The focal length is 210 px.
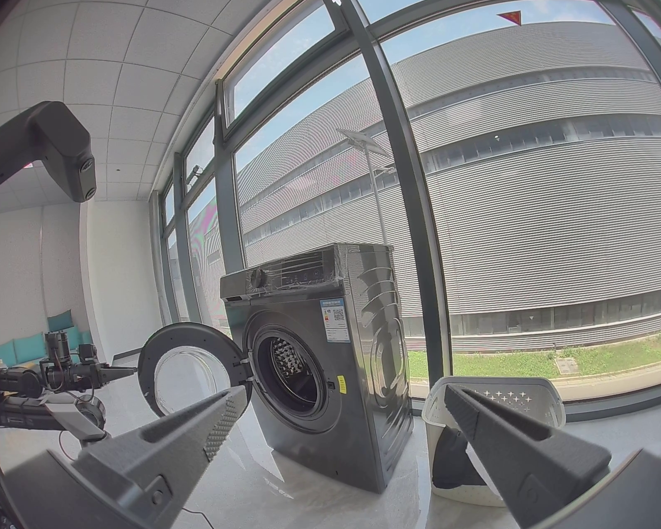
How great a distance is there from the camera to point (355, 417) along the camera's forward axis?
49.9cm

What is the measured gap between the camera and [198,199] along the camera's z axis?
2.64m

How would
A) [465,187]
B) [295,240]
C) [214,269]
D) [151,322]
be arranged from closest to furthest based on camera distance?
[465,187] < [295,240] < [214,269] < [151,322]

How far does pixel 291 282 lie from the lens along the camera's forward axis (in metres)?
0.58

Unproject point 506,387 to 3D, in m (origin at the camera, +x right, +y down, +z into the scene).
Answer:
(0.549, 0.379, 0.479)

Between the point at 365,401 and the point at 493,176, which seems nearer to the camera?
the point at 365,401

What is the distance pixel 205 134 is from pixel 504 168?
316.1cm

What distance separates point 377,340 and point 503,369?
0.71 m

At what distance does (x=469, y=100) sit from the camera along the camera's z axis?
0.71m

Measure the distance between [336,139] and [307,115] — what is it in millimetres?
377

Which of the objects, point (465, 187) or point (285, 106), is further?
point (285, 106)

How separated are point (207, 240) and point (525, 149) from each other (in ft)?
9.55

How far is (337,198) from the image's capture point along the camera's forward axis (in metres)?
1.18

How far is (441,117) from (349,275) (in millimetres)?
877

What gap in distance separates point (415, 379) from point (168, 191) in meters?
4.98

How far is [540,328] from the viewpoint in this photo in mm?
637

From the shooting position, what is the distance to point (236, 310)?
789mm

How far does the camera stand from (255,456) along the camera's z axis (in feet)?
2.49

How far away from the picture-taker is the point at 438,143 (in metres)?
0.82

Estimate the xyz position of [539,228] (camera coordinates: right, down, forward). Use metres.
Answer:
(0.828, -0.163, 0.628)

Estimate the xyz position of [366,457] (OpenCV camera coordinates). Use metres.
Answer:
(0.100, 0.574, 0.487)

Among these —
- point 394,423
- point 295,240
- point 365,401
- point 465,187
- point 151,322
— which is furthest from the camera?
point 151,322
